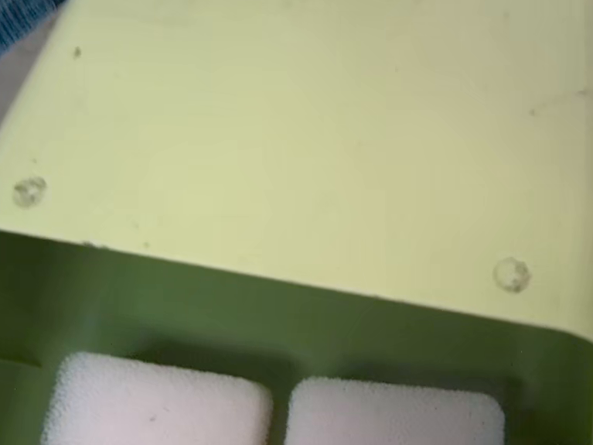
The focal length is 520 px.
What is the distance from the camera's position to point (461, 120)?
0.157m

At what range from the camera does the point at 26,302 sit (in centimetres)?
19.8

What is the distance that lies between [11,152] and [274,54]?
0.084m

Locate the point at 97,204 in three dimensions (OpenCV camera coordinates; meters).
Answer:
(-0.055, -0.003, 0.161)

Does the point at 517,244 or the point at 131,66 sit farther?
the point at 131,66

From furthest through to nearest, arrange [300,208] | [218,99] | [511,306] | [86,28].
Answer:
[86,28]
[218,99]
[300,208]
[511,306]

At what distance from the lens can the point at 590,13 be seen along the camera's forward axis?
17.3 cm

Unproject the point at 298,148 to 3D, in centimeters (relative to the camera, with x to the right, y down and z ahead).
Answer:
(0.2, -2.0, 16.1)

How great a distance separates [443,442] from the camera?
0.156 metres

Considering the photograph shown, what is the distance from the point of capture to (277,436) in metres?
0.191

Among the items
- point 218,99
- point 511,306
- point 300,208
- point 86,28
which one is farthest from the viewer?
point 86,28

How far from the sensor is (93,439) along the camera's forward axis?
0.599 feet

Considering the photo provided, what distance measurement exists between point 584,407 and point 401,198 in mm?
78

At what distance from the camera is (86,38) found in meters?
0.196

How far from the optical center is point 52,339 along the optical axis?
20.6cm

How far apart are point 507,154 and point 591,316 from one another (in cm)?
5.0

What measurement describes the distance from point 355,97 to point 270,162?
1.29 inches

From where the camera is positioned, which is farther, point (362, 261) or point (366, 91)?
point (366, 91)

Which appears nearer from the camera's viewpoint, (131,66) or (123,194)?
(123,194)

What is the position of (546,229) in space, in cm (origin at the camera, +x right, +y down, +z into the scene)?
(6.9, 0.2, 13.6)

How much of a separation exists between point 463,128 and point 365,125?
0.096ft

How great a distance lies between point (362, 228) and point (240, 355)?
84 mm

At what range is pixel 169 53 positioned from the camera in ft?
0.613
